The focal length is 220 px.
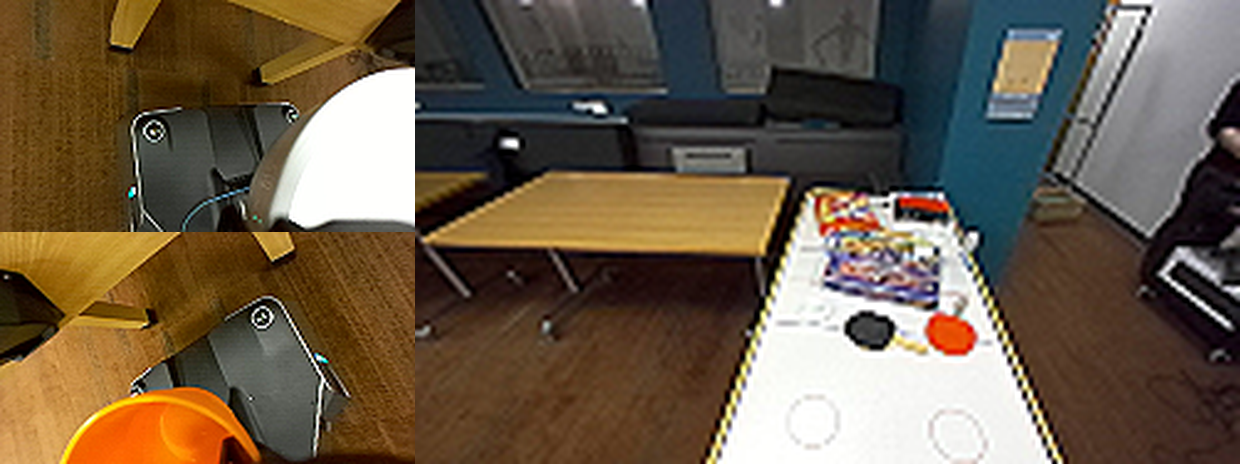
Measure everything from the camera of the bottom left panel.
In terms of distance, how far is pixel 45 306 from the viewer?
10.63 inches

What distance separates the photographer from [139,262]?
0.920 ft

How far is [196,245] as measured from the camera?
3.216 feet

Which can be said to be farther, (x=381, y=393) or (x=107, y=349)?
(x=107, y=349)

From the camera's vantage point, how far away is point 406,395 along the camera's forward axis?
0.642 m

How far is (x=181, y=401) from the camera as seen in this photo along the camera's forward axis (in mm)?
123

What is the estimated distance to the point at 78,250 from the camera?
221mm

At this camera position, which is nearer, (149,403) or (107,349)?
(149,403)

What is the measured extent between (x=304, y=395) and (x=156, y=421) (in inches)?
16.70

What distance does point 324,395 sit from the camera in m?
0.478

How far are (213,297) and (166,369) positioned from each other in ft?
1.266

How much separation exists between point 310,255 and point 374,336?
1.082 feet

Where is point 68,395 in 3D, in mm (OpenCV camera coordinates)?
(-1016, 353, 1627)

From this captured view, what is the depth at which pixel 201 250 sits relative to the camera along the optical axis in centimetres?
96.7

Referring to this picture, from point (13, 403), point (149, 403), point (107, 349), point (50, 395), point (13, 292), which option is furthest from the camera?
point (13, 403)

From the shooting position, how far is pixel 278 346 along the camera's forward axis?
53.3 centimetres

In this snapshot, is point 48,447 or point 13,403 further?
point 13,403

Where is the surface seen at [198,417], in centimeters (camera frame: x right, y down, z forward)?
(-0.6, 4.8, 15.3)

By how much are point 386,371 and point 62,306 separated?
82.5 cm

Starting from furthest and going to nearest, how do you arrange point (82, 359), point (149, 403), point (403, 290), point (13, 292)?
point (82, 359)
point (403, 290)
point (13, 292)
point (149, 403)

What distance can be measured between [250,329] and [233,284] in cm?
38.4

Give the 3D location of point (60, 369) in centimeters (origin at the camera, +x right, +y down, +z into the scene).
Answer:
(-109.6, 15.8, 166.7)

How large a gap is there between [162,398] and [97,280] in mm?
223
